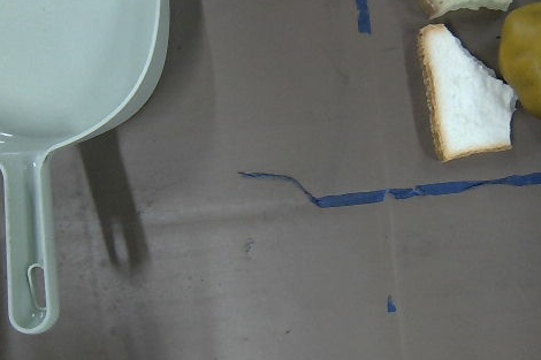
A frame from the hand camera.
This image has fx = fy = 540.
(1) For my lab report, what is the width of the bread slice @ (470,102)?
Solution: Around 6.1 cm, I'd say.
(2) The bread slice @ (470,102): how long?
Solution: Estimated 8.7 cm.
